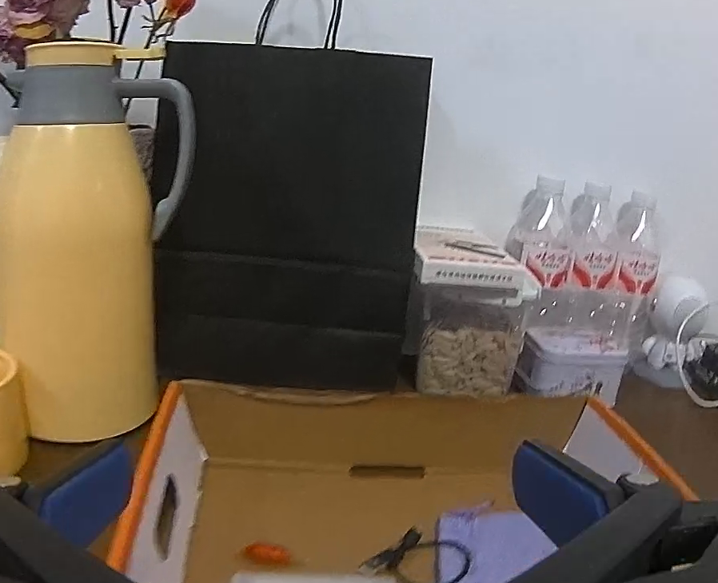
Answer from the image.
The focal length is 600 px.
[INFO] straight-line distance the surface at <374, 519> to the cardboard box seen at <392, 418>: 78 mm
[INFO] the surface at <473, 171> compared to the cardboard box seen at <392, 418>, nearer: the cardboard box seen at <392, 418>
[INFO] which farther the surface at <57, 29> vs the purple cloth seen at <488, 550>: the surface at <57, 29>
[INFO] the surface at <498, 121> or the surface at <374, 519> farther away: the surface at <498, 121>
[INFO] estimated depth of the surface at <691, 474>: 476 mm
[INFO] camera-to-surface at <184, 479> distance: 367 mm
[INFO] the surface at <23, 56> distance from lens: 403 mm
